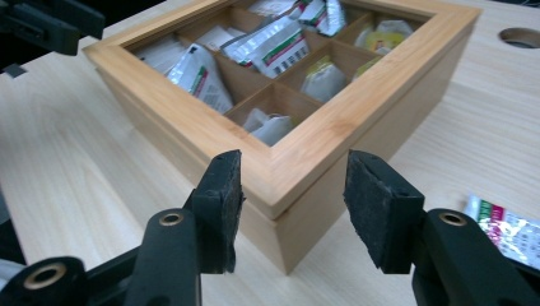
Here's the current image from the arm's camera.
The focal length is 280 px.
> Figure out whether the surface at column 338, row 174 or the surface at column 60, row 13 is nearer the camera. Use a full sentence.
In the comparison between the surface at column 60, row 13 and the surface at column 338, row 174, the closer to the camera is the surface at column 338, row 174.
> Depth-wise, the surface at column 499, row 32 or the surface at column 279, row 277: which comes first? Use a full sentence.
Between the surface at column 279, row 277 and the surface at column 499, row 32, the nearer to the camera turns out to be the surface at column 279, row 277.
> How far away does the surface at column 136, row 91 sit from the point where this was shot? Use m. Use a full sentence.
The range from the camera to the surface at column 136, row 91 is 0.181 m.
> What depth would a depth sensor at the camera report for the surface at column 492, row 237? Use m. Use a full sentence.
In camera coordinates, the surface at column 492, row 237 has a depth of 0.177 m.
> How far does the surface at column 345, row 97 lie from the point of view of this shot? Use m. Use a full sentence.
The camera sees the surface at column 345, row 97 at a depth of 0.155 m.
